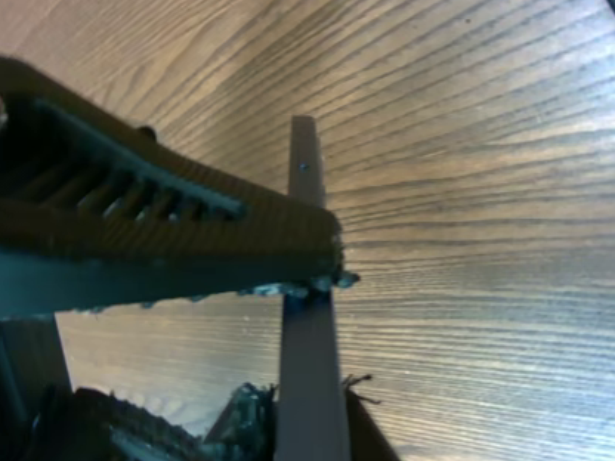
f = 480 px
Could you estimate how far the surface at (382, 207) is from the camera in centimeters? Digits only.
26.3
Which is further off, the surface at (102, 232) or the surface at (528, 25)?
surface at (528, 25)
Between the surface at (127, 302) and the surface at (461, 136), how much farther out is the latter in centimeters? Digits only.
16.6
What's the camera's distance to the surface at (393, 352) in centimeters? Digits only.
27.7
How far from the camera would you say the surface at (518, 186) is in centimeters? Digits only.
21.8
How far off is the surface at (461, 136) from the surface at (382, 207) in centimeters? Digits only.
5.7
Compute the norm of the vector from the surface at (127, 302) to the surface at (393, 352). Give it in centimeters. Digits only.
23.4
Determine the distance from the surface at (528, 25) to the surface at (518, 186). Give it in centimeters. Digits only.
6.9
